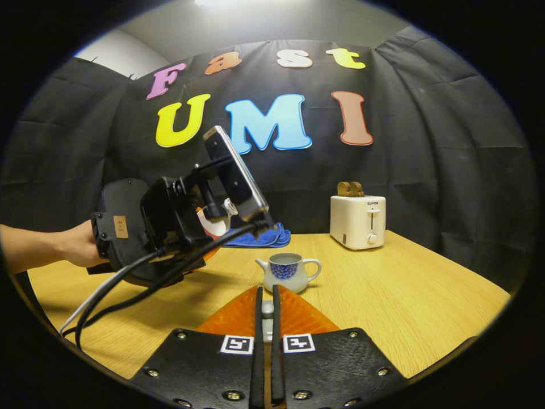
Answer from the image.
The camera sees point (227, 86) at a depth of 699 millimetres.
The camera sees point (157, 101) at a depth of 714 millimetres.
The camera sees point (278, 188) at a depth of 699 millimetres.
